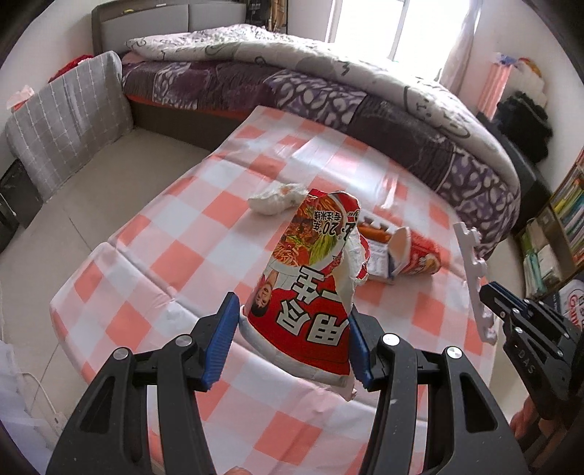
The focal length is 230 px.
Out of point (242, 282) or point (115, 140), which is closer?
point (242, 282)

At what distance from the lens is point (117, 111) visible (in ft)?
2.499

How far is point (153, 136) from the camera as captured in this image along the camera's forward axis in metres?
0.898

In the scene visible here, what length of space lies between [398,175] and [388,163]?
4.2 cm

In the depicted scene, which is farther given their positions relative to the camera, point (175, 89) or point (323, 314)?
point (175, 89)

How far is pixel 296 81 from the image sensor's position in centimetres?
50.5

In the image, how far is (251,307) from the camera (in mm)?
104

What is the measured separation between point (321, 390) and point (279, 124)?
0.536 m

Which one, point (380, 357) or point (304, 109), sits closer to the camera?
point (380, 357)

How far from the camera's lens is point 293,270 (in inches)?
3.98

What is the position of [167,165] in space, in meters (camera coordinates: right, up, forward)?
(-0.496, 0.319, 0.799)

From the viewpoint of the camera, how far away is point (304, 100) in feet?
1.633

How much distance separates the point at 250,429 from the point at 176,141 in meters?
1.084

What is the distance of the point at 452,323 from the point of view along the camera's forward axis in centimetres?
26.3

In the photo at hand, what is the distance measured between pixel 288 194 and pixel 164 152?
2.711 ft

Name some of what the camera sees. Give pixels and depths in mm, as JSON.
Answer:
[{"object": "checked tablecloth", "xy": [175, 263], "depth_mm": 270}, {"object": "crushed red noodle cup", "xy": [310, 278], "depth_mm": 96}]

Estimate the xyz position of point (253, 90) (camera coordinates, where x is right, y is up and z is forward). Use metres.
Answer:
(-0.095, 0.429, 0.525)

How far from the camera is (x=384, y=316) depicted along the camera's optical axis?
264 millimetres
